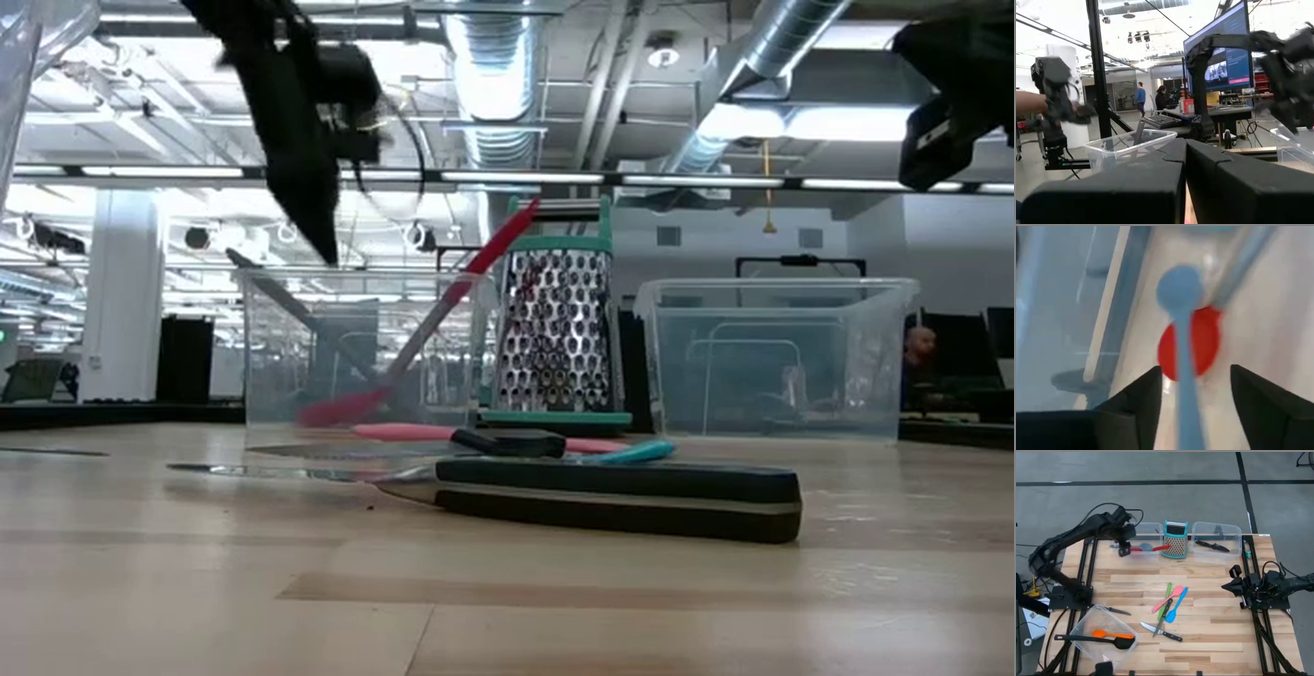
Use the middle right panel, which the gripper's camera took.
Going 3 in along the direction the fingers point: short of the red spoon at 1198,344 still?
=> yes
